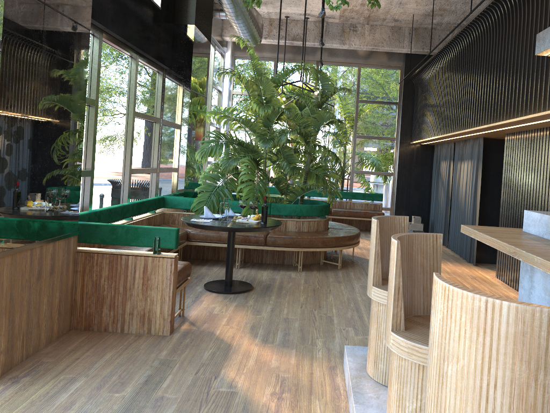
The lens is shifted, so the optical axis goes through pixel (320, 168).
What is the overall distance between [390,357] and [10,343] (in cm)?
243

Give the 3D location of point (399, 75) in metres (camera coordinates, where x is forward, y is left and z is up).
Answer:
(11.01, -1.82, 2.14)

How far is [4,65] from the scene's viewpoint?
2786mm

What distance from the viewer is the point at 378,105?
1101cm

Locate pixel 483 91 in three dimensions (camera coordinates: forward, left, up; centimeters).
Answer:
(623, -213, 101)

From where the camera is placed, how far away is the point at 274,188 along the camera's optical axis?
10816 mm

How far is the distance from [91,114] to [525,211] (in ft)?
13.3

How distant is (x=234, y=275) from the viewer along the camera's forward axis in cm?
588

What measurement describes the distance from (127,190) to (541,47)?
4.67 meters

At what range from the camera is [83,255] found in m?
3.76

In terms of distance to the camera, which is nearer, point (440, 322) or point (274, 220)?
point (440, 322)

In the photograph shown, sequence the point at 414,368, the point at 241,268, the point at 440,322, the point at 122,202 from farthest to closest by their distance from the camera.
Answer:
the point at 241,268 > the point at 122,202 > the point at 414,368 > the point at 440,322

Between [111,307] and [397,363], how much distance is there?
260 cm

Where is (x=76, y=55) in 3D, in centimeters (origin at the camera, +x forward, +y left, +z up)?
(358, 184, 84)

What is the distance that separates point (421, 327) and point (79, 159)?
115 inches

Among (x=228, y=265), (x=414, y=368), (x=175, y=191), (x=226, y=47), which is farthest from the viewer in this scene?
(x=226, y=47)

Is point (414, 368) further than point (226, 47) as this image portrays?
No

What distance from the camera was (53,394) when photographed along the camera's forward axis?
9.08ft

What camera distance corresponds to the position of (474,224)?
302 inches

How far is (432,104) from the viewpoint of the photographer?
9.06m

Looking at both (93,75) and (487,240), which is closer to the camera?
(487,240)

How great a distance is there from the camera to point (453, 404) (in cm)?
130

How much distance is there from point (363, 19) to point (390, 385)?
28.2 ft
